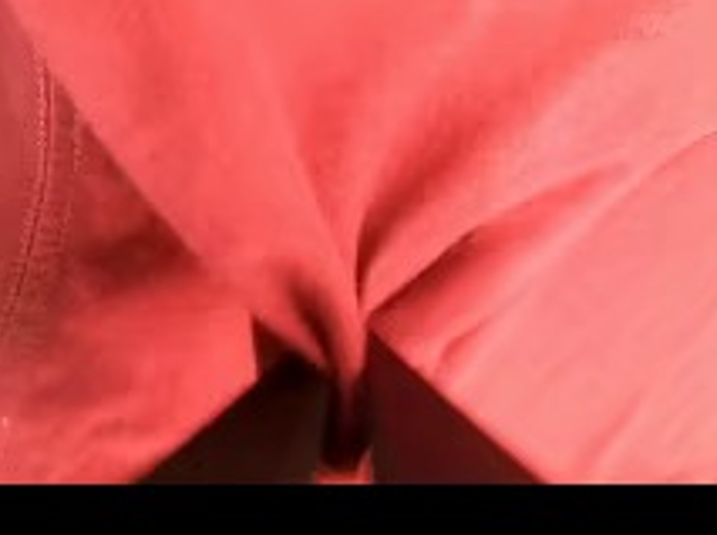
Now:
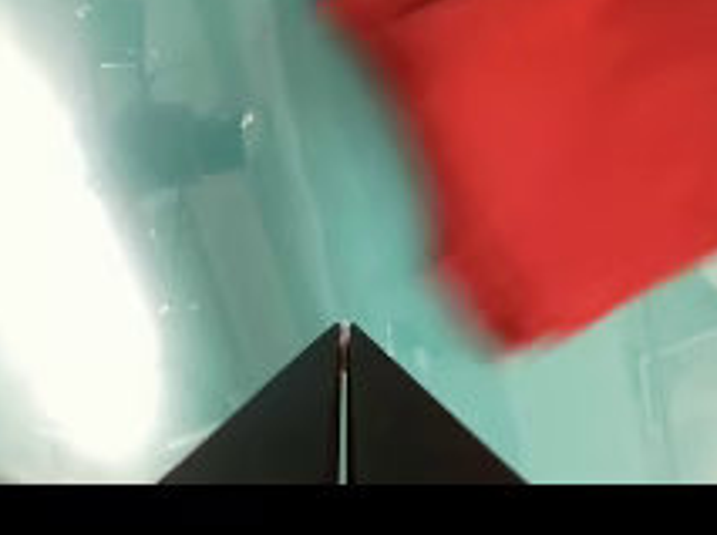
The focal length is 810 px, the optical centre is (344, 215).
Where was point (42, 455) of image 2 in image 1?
out of view
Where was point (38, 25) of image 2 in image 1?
out of view
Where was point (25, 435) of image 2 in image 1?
out of view
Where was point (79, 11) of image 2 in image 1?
out of view
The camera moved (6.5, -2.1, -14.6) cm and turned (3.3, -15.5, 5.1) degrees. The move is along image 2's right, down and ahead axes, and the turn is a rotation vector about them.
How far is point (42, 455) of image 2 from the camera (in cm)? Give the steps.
In image 1: out of view, so can't triangulate
Depth ≈ 35.6 cm
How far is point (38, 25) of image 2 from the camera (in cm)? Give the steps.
In image 1: out of view, so can't triangulate
Depth ≈ 31.4 cm
